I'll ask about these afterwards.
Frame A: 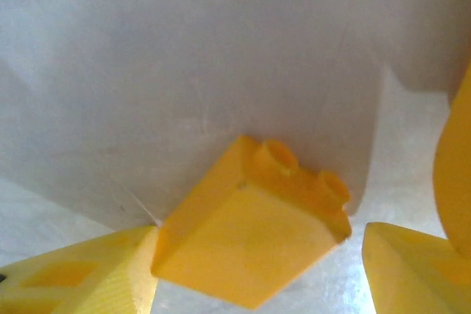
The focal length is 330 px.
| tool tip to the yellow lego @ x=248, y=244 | 21 mm |
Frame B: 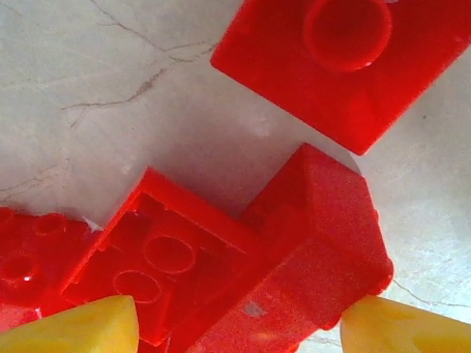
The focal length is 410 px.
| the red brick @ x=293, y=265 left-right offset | Right: 11 mm |
